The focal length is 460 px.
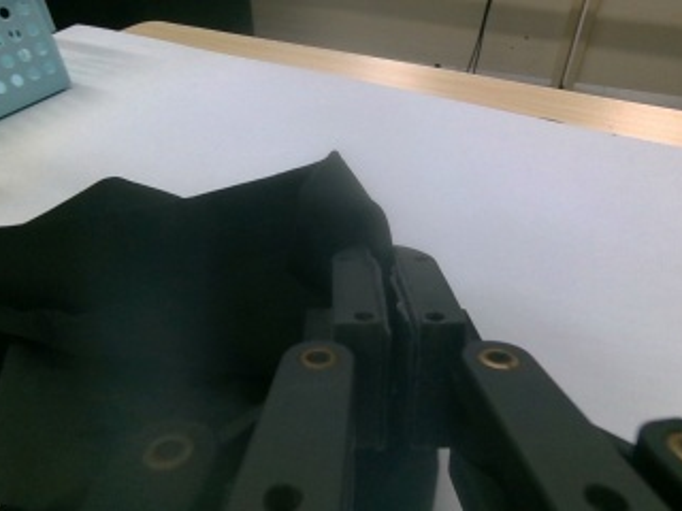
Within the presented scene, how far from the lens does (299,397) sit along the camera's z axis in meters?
0.062

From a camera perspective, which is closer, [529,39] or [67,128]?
[67,128]

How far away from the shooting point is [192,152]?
0.323 m

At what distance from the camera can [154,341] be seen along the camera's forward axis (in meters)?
0.183

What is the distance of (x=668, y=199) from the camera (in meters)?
0.262

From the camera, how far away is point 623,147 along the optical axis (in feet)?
0.993

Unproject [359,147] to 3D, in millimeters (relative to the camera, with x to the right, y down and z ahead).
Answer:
(12, -73, 317)

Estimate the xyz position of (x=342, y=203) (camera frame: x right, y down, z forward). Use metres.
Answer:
(0.000, -0.014, 0.125)

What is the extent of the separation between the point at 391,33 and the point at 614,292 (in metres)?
1.417

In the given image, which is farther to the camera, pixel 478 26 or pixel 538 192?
pixel 478 26

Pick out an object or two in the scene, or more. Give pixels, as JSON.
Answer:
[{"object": "cloth", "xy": [154, 277]}]

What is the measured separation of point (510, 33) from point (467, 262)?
1.289 meters

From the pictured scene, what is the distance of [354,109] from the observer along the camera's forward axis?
35.8 cm

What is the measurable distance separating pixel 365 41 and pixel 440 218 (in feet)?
4.624

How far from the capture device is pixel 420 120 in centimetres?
34.2

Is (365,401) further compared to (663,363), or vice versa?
(663,363)

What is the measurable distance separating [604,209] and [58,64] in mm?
441

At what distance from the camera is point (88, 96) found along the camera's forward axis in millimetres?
400
